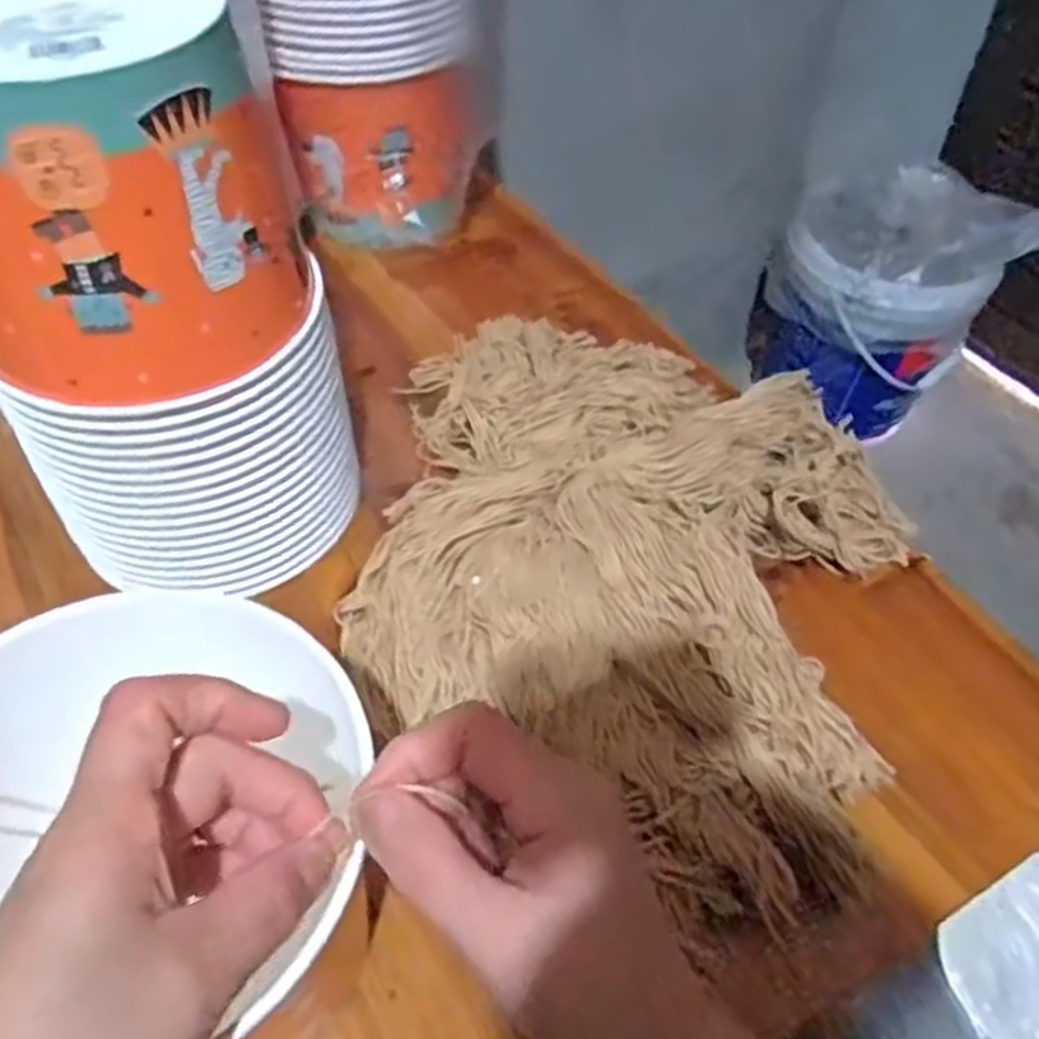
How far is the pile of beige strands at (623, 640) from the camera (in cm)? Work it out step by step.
Endpoints: (688, 360), (688, 952)
Physical span: about 32.2 cm
Span in the image = 952 - 360 = 592 px
Focal length: about 900 px
Distance from the camera = focal length * physical span / span in the image = 900 * 32.2 / 592 = 49.0 cm
